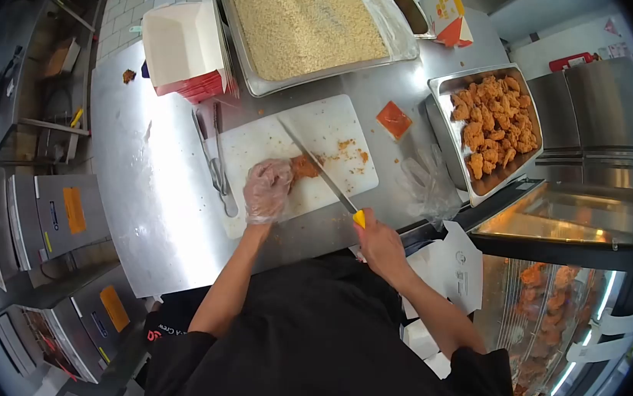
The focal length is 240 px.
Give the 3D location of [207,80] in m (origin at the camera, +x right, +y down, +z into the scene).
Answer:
(-0.208, -0.226, 0.378)

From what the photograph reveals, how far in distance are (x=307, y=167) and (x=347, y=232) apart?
185mm

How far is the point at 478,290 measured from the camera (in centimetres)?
42.3

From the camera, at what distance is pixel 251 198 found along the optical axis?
0.431m

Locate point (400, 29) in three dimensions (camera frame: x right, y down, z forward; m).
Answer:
(0.166, -0.324, 0.350)

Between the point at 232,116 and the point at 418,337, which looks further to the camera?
the point at 418,337

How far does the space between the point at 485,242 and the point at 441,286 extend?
21.2 centimetres

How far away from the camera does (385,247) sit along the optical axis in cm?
39.0

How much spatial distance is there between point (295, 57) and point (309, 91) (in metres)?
0.104

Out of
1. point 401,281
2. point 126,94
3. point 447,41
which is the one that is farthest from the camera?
point 447,41

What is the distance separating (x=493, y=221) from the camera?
1.493ft

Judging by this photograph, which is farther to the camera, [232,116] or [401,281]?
[232,116]

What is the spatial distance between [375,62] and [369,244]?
32.3cm

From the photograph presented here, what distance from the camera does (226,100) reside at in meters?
0.471

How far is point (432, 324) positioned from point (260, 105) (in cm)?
56.5

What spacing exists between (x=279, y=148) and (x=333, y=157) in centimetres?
11.8

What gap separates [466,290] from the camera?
0.470m

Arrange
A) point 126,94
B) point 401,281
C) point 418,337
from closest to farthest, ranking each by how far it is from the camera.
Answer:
point 401,281
point 126,94
point 418,337

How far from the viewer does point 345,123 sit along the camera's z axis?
51.7 cm

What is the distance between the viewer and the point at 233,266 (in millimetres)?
403

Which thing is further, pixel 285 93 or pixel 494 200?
pixel 494 200

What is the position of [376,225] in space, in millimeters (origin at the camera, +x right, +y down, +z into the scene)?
(108, 50, 415)

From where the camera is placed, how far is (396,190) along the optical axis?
55.9 cm
